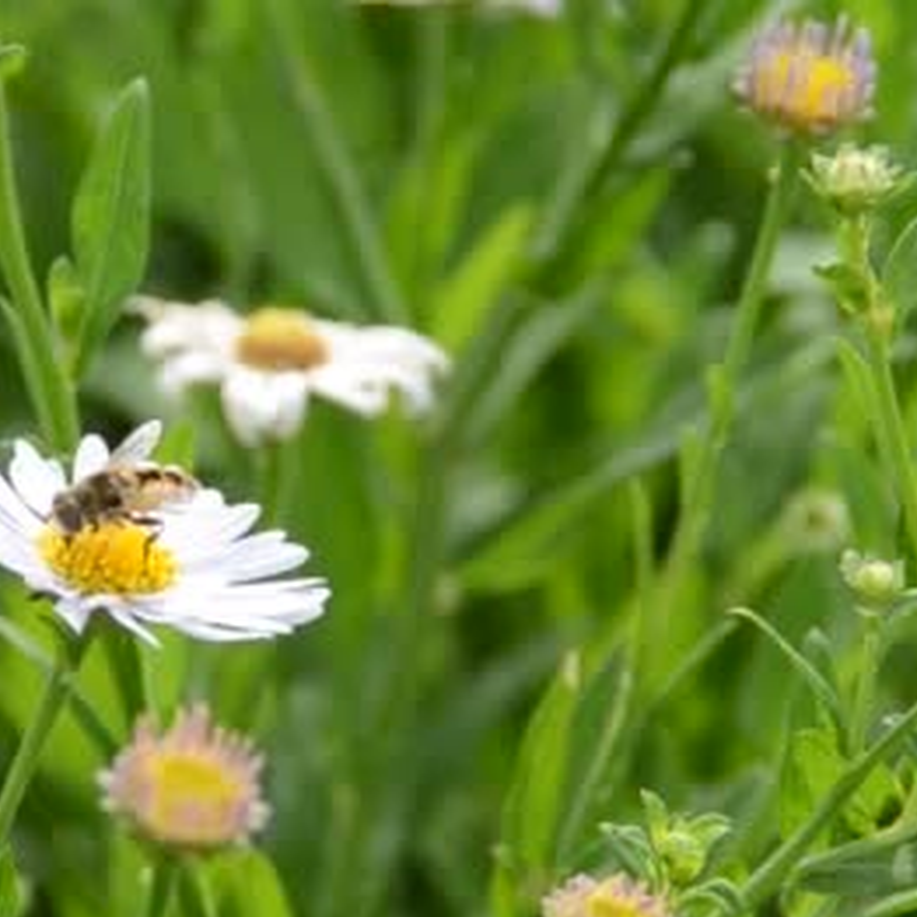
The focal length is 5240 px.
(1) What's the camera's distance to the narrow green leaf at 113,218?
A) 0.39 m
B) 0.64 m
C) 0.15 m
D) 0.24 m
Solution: A
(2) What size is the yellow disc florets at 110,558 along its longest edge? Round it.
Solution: 0.01 m.
